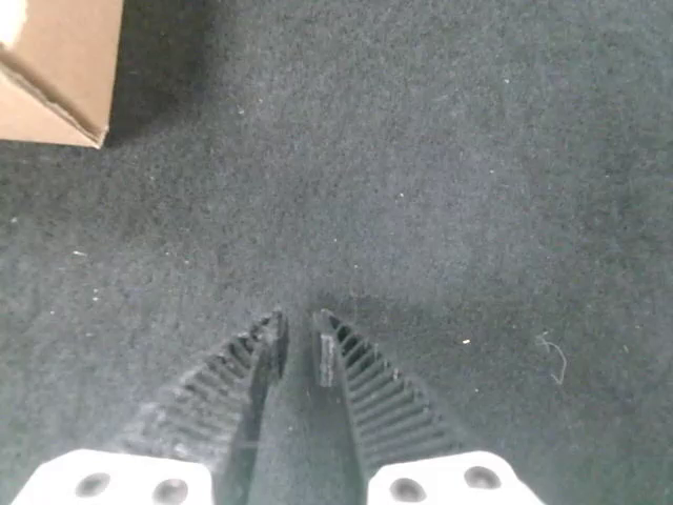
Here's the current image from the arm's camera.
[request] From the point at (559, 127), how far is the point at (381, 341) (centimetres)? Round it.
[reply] 9 cm
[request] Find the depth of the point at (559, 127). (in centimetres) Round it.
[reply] 15 cm
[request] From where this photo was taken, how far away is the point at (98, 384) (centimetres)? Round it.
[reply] 13 cm
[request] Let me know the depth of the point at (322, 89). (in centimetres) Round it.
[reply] 15 cm
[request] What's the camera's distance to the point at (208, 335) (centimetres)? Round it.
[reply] 14 cm
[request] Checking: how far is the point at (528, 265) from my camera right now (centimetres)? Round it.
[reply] 15 cm
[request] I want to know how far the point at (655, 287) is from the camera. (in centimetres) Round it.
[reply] 15 cm
